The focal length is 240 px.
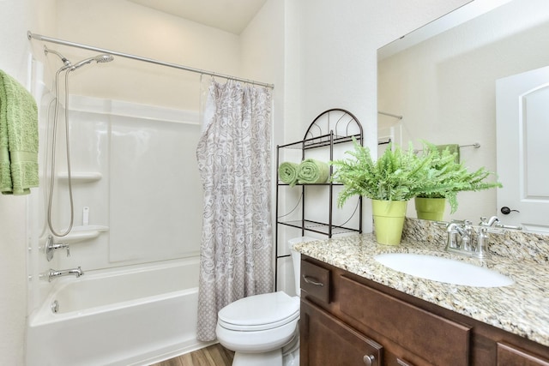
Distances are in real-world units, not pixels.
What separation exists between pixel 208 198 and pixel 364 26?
144 centimetres

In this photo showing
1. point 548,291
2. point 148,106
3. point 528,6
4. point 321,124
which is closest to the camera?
point 548,291

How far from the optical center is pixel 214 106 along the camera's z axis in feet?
5.71

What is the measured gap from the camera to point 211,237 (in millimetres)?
1670

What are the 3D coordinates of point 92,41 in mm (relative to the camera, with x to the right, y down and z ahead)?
(-1579, -1226, 2115)

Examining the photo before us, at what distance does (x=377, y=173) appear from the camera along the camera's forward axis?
103 cm

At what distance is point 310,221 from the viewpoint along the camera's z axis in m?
1.86

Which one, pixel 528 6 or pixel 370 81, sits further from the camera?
pixel 370 81

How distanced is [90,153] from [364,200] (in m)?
2.20

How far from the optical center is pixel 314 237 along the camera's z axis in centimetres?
178

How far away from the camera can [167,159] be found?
7.73 feet

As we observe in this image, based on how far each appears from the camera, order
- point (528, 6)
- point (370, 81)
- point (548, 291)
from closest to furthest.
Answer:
1. point (548, 291)
2. point (528, 6)
3. point (370, 81)

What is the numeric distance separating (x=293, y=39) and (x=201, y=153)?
1185mm

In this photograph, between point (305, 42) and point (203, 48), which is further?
point (203, 48)

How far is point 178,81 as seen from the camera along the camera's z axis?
2.46m

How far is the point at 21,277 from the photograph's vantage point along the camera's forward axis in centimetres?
123

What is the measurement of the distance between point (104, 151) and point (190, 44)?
1.37 m

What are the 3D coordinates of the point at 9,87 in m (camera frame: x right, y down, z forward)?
(-0.92, -0.34, 0.85)

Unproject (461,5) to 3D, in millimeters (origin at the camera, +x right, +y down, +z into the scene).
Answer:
(781, -743, 1021)

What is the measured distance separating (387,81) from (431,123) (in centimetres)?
35

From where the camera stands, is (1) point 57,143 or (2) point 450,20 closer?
(2) point 450,20

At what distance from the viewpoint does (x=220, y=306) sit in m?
1.72

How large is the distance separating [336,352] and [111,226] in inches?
81.5
